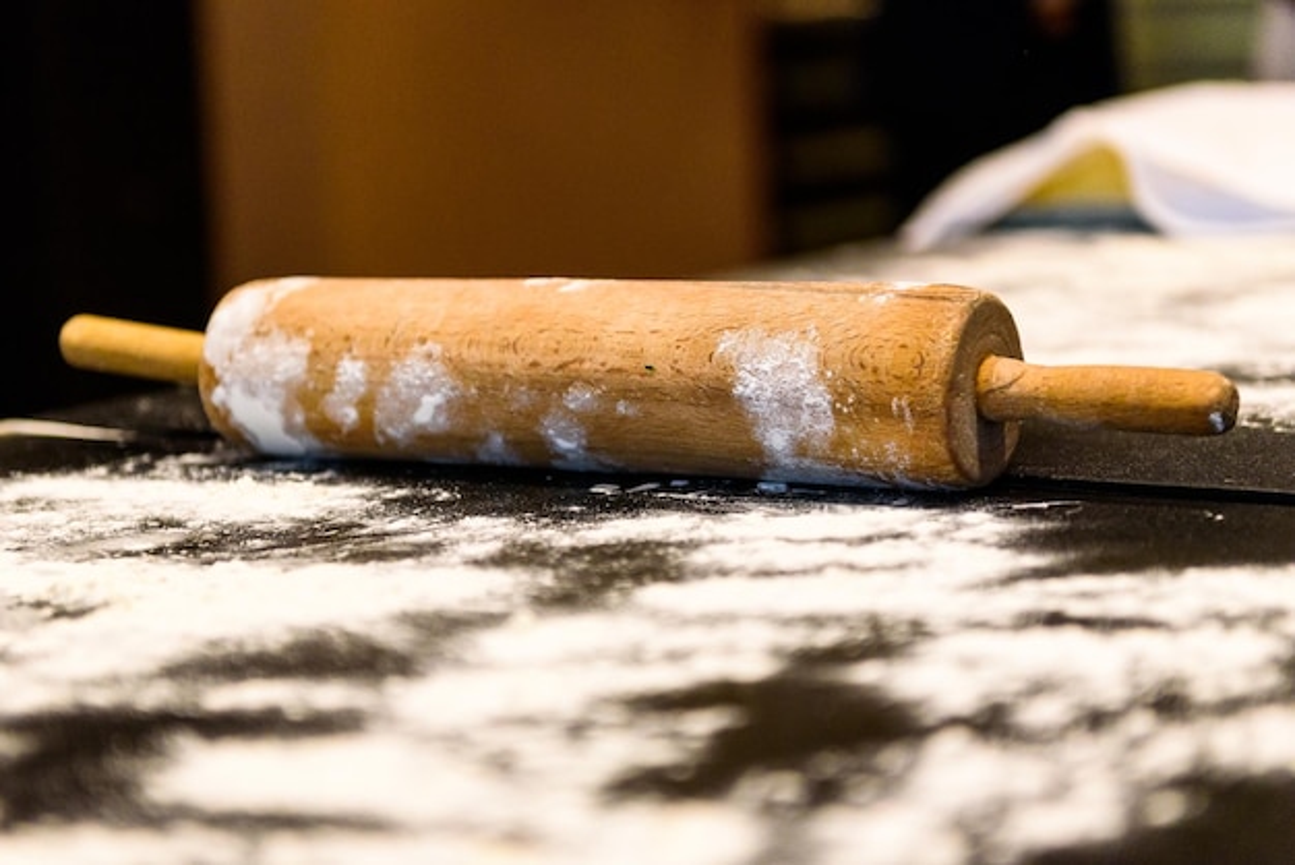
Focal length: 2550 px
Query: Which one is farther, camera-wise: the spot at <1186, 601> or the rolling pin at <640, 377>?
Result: the rolling pin at <640, 377>
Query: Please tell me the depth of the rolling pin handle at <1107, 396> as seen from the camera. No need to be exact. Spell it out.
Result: eighty-two centimetres
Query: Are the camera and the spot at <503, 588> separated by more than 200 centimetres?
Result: no
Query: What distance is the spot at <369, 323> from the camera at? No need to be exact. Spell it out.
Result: ninety-four centimetres
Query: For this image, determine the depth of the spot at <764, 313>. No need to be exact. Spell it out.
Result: eighty-seven centimetres
